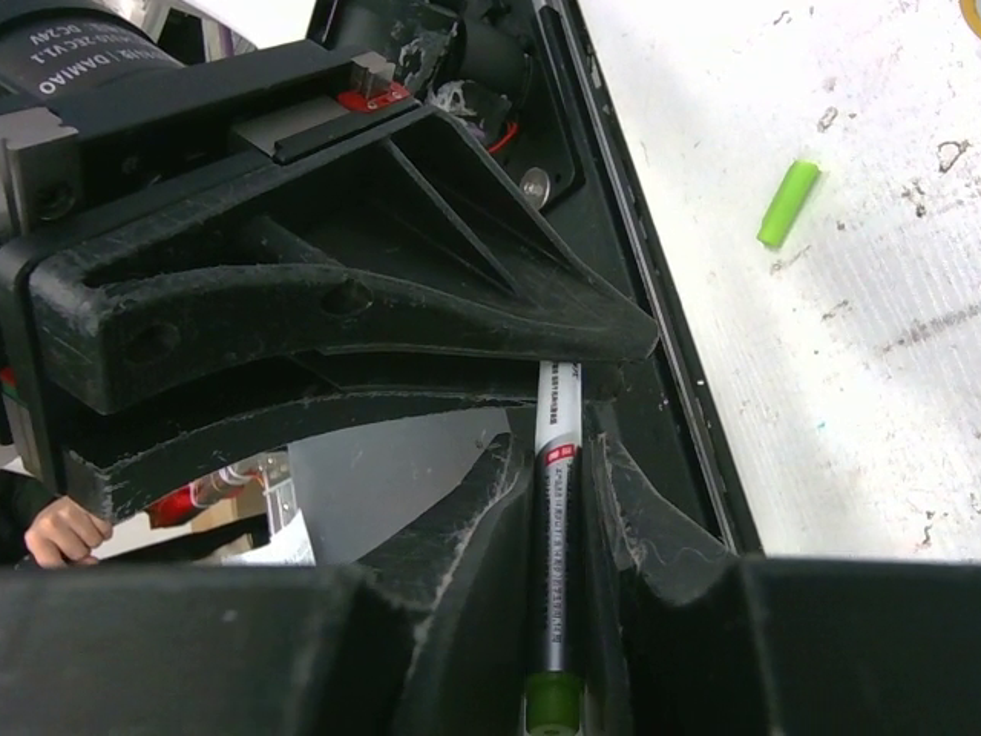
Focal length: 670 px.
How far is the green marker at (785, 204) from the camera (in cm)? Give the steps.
Actual size: about 4.2 cm
Opposite edges: (765, 244), (808, 162)
Apparent size = sqrt((808 - 765)^2 + (244 - 162)^2) = 93 px
Depth = focal length * actual size / apparent size = 670 * 4.2 / 93 = 30.3 cm
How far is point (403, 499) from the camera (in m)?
0.569
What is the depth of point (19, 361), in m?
0.099
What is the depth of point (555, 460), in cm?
12.9
